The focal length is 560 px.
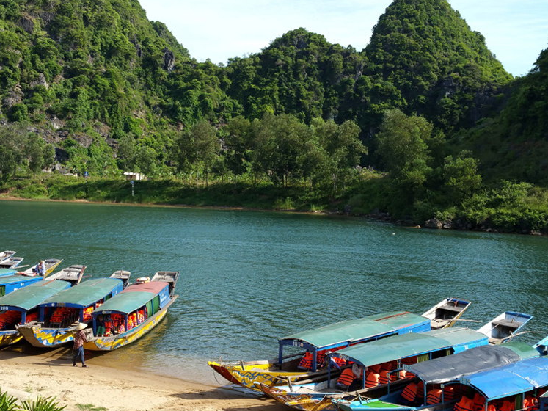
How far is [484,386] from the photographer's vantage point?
18.5m

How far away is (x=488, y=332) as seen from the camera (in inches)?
1159

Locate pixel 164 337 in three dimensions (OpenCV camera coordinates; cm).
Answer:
(-624, 755, 3153)

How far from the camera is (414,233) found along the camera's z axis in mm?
77974

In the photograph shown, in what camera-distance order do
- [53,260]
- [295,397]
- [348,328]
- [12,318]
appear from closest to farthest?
1. [295,397]
2. [348,328]
3. [12,318]
4. [53,260]

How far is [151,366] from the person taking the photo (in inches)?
1071

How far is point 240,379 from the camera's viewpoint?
22.0m

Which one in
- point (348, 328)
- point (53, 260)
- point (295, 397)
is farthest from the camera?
point (53, 260)

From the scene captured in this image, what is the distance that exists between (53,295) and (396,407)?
20.1m

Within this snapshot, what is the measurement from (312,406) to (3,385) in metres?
11.7

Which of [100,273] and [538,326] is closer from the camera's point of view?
[538,326]

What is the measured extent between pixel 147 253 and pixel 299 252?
16188 mm

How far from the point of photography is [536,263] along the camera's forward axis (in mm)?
55473

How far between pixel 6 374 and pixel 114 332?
594 cm

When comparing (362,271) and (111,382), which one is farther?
(362,271)

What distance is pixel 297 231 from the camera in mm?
77110

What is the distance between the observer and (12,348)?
1122 inches

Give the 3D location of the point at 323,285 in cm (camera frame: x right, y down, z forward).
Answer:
(403, 647, 4528)

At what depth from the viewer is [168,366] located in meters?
27.2

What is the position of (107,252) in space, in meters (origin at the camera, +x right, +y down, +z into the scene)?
(-16.95, 4.82, 56.14)

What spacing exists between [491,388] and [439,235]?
6000 cm

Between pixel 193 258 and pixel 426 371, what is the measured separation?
37.8 m
